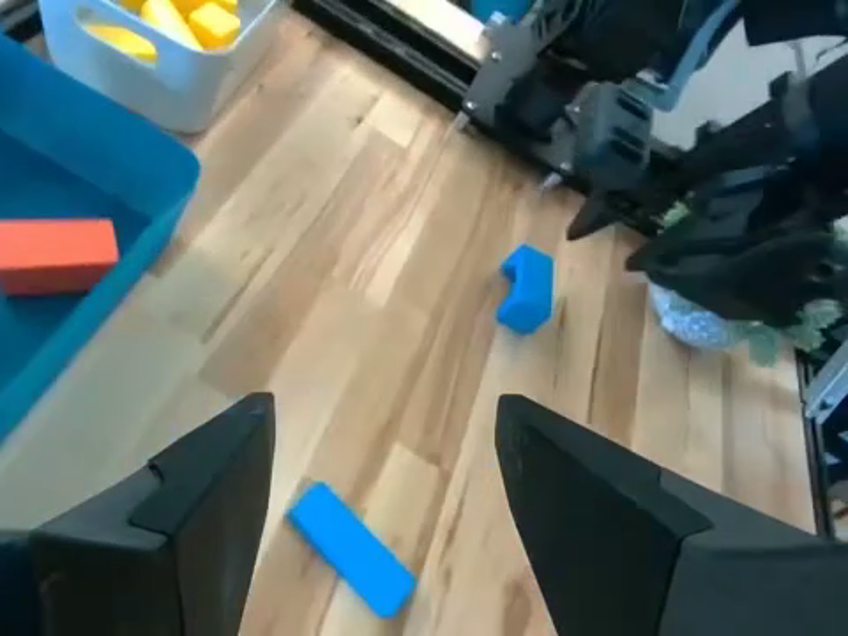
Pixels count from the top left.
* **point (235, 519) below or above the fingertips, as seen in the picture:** Below
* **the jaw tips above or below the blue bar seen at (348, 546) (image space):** Above
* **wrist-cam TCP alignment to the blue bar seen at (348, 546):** Left 0.7 centimeters, down 16.3 centimeters
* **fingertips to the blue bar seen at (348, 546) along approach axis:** 15.2 centimeters
